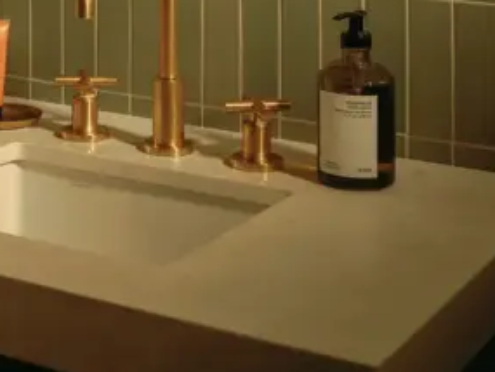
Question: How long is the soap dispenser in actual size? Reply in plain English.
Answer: 0.20 m end to end.

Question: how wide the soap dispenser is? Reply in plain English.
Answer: The soap dispenser: about 0.08 m.

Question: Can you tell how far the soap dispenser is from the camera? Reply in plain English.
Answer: About 2.34 m from the camera.

